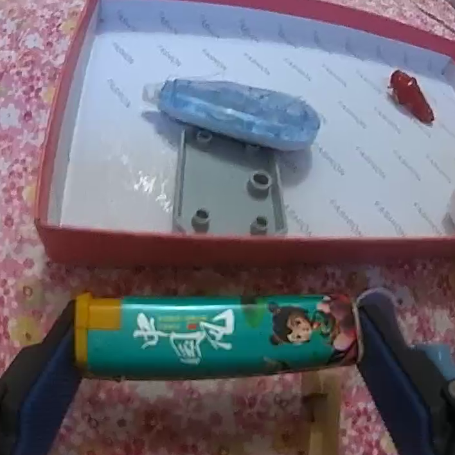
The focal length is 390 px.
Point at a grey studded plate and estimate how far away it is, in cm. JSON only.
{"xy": [231, 192], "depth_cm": 16.8}
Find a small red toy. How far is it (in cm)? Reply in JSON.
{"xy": [411, 94], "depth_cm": 23.1}
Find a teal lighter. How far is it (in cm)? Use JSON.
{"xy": [218, 337], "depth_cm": 9.8}
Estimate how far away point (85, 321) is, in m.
0.09
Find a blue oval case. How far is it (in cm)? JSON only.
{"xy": [234, 115], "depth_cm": 17.6}
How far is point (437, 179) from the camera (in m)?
0.21
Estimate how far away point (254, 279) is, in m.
0.16
